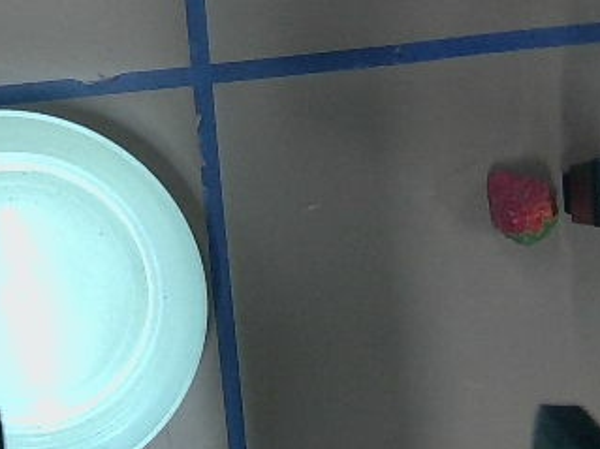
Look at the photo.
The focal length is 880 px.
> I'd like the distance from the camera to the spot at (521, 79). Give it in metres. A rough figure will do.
Approximately 0.46 m
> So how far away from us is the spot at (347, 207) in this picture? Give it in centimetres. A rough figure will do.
Approximately 46 cm
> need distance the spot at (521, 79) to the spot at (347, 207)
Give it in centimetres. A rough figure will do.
Approximately 11 cm
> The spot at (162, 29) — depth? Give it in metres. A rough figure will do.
Approximately 0.43 m
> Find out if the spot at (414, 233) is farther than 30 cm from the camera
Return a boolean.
True
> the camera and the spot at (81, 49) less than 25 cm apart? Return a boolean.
False
